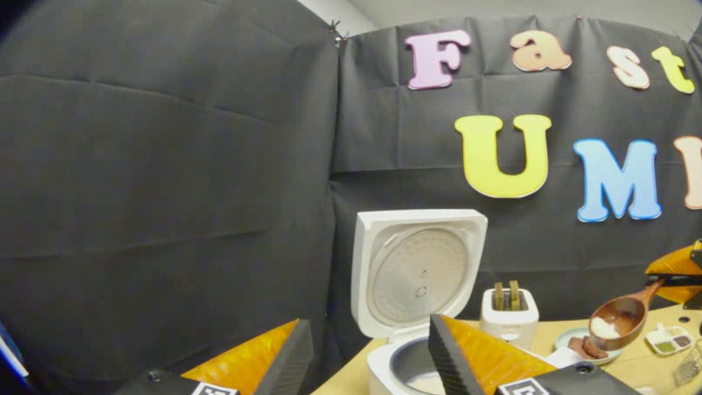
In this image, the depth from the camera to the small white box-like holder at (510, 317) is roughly 50.3 cm.
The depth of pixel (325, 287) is 104.4 cm.
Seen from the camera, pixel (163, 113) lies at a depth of 59.1 cm.
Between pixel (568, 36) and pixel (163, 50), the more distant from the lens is pixel (568, 36).
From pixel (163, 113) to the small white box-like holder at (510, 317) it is 103.2 cm.
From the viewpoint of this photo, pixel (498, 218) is 82.7 cm away.
